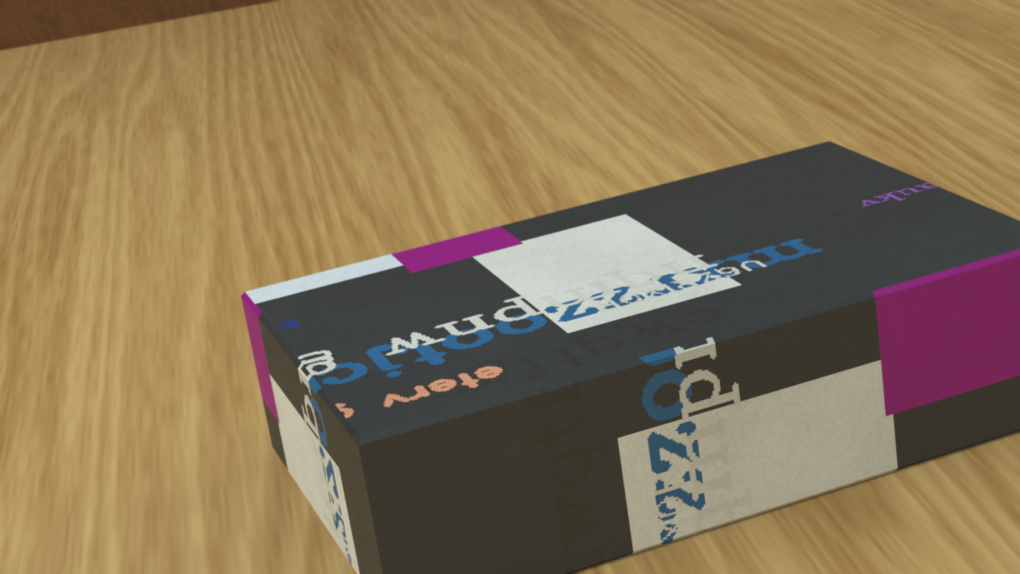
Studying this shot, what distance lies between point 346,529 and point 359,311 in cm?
4.1

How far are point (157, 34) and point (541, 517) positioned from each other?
486 millimetres

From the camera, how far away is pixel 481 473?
0.28 metres

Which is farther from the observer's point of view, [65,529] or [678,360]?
[65,529]

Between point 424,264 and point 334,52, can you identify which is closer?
point 424,264

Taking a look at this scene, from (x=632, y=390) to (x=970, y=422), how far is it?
0.201ft

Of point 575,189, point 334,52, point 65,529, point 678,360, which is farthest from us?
point 334,52

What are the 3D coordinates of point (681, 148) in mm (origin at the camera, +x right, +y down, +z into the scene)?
(44, -35, 490)

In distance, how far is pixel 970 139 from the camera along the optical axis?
46.2cm

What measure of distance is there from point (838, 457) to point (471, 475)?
6.1 cm

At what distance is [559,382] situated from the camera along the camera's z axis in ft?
0.92

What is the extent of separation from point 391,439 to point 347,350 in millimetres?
35

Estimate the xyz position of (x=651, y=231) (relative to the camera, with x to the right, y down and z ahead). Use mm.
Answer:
(25, -10, 337)

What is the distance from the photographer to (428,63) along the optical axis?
0.62 meters

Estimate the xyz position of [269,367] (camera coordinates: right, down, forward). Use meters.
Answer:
(-0.041, 0.014, 0.329)

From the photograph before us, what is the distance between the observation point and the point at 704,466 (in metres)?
0.29

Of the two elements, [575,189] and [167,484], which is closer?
[167,484]

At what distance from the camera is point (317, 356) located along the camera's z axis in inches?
11.97

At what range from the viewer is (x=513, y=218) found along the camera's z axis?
45.7 centimetres

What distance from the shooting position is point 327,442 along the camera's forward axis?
0.965ft

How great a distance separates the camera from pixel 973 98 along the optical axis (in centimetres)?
49.4

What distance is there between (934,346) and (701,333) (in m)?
0.04

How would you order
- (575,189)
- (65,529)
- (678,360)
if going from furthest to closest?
(575,189)
(65,529)
(678,360)
